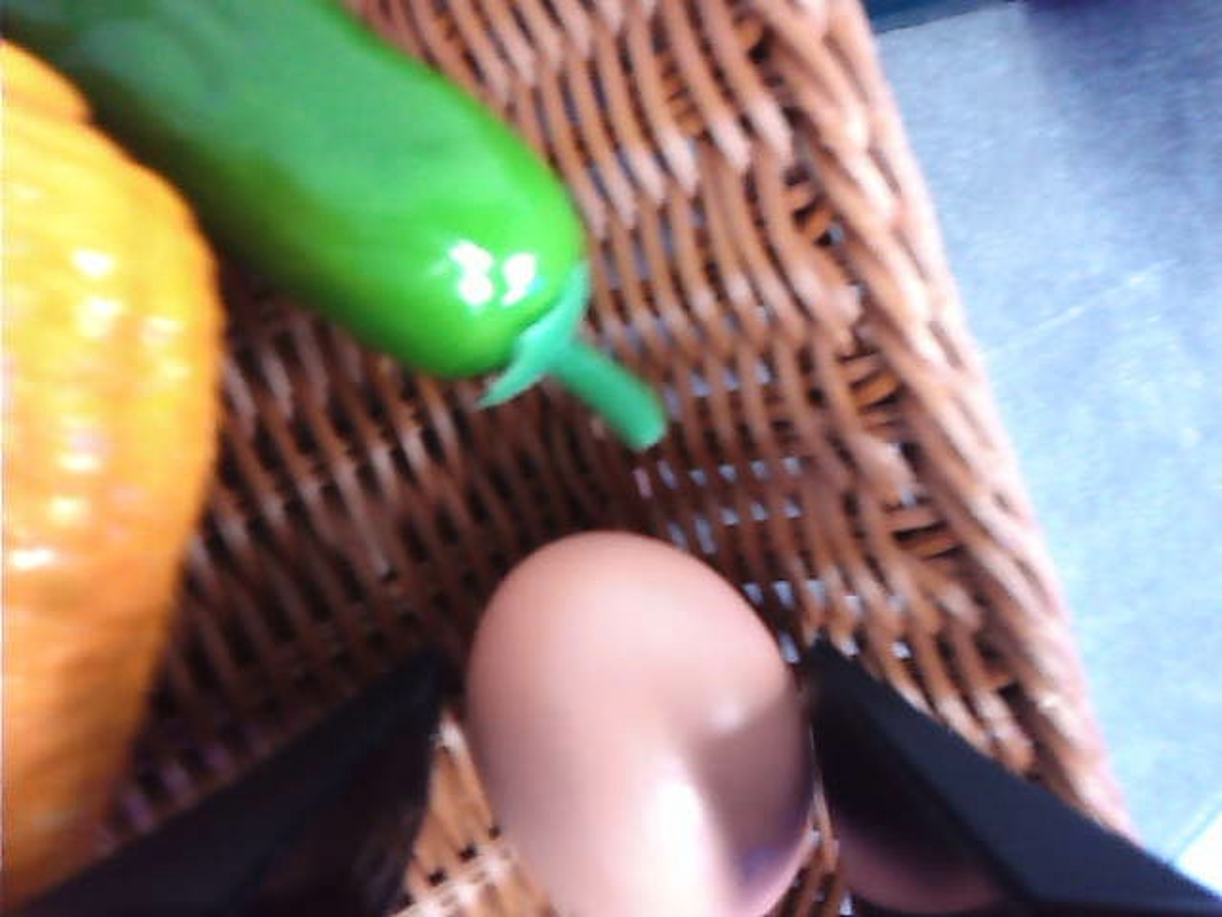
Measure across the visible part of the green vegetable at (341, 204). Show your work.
Physical span ~ 3.0 cm
Opposite edges: (283, 289), (433, 71)
Span in the image = sqrt((433 - 283)**2 + (289 - 71)**2) = 265 px
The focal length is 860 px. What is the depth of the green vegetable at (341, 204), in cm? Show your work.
Depth = focal length * physical span / span in the image = 860 * 3.0 / 265 = 9.7 cm
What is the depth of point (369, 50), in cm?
9.5
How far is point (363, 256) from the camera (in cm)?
9.3
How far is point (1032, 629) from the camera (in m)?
0.112
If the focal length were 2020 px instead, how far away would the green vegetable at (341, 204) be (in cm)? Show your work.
Depth = focal length * physical span / span in the image = 2020 * 3.0 / 265 = 22.9 cm
